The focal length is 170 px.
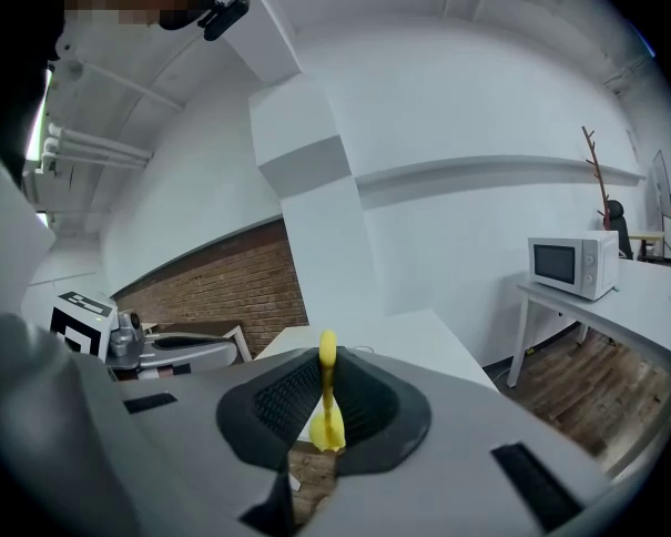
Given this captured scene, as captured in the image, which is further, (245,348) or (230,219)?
(245,348)

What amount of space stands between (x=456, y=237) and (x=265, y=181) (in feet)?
3.622

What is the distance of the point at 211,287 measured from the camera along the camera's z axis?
123.0 centimetres

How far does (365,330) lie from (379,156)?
786 mm

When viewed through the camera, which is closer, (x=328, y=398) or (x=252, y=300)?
(x=328, y=398)

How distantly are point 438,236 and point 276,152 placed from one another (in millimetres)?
890

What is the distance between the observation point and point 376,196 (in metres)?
0.840

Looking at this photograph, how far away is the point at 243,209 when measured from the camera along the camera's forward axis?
905mm

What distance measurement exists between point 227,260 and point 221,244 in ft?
0.453

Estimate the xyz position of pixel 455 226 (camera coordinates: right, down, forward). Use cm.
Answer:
(64.1, -21.8, 77.6)

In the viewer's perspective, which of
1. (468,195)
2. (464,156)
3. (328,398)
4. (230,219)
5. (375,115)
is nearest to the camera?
(328,398)

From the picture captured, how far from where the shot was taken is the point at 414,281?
87.1cm

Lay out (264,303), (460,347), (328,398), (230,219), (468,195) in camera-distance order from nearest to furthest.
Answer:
(328,398)
(460,347)
(468,195)
(230,219)
(264,303)

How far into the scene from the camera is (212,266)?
119.3 centimetres

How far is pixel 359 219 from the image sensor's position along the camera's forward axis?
73.2cm

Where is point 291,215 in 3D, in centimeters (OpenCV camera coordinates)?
(-22.1, -26.4, 79.8)

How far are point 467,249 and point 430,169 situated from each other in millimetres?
467

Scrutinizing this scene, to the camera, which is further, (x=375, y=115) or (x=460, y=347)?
(x=375, y=115)

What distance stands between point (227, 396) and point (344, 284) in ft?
2.468

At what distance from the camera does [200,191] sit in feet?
3.125

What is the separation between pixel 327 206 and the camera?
75.1cm

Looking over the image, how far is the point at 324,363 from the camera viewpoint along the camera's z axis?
9.6 centimetres

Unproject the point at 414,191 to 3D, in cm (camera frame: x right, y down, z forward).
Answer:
(41.8, -40.5, 79.3)
